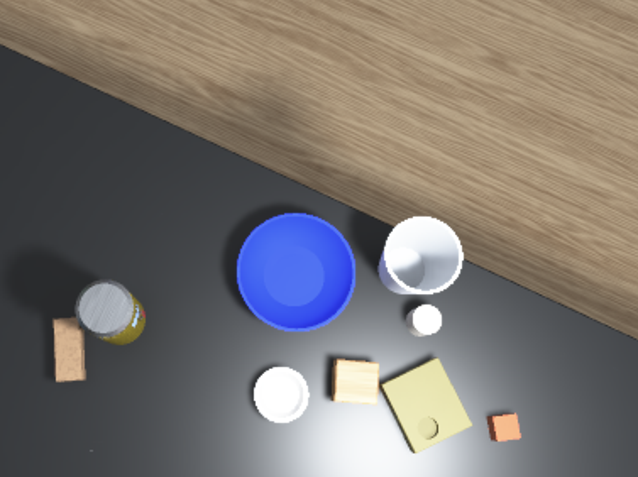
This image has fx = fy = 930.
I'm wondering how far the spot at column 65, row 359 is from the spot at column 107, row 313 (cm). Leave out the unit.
13
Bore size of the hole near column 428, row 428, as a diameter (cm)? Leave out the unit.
2
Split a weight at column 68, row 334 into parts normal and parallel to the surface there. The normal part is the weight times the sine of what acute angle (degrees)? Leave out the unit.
90
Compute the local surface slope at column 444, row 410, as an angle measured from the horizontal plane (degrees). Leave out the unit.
1
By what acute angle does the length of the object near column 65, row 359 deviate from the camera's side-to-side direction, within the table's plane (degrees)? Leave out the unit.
85
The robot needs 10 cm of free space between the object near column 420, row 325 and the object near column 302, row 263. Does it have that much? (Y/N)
N
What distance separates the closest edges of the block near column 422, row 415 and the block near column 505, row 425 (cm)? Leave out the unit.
2
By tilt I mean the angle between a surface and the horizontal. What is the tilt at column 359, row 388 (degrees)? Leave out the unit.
0
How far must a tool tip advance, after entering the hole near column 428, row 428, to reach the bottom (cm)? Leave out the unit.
1
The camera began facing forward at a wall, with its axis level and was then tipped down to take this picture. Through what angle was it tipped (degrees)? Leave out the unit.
79
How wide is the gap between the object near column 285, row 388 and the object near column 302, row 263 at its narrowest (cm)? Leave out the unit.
4
